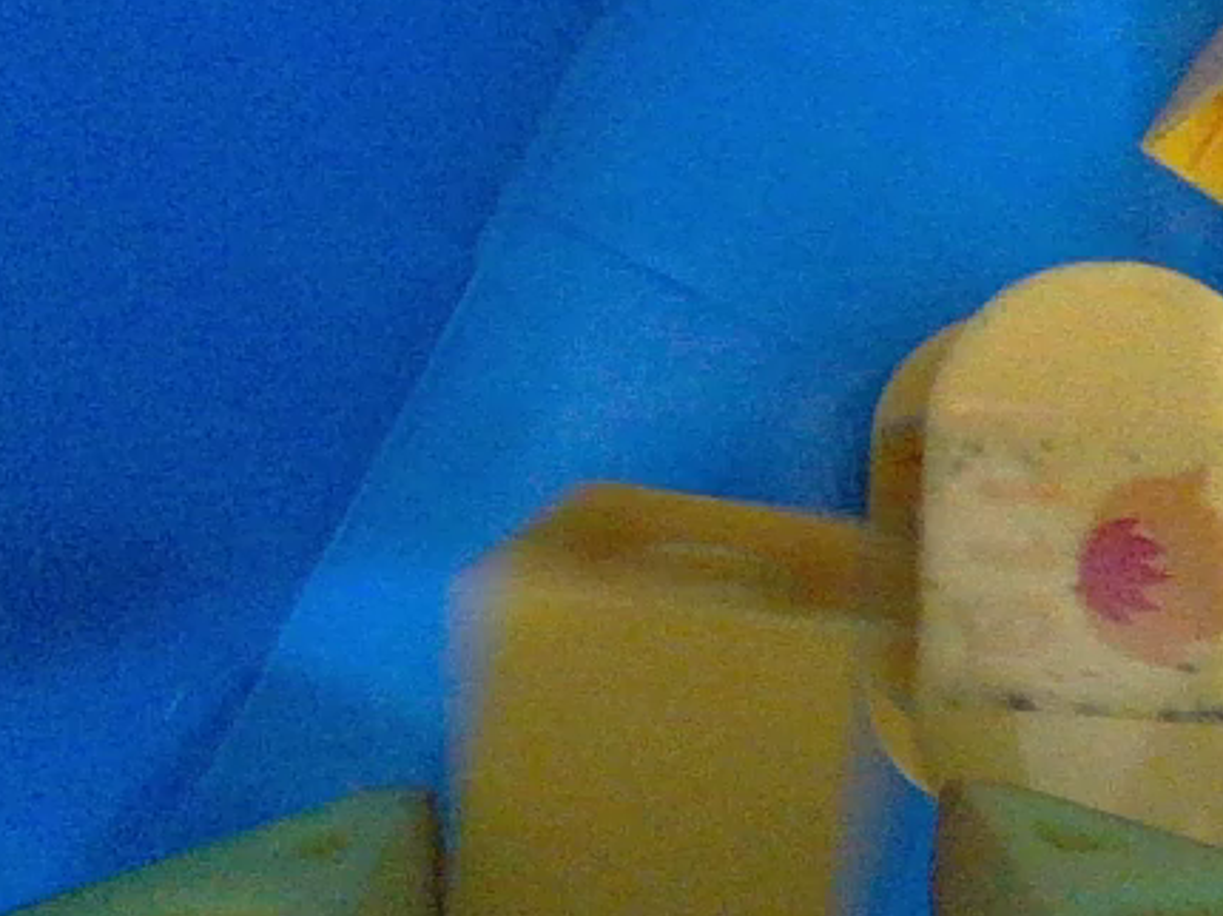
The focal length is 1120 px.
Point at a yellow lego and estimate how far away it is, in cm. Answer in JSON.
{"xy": [661, 806], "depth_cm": 8.6}
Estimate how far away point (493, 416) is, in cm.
14.4
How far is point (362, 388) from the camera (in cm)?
12.6
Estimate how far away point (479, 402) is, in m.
0.144
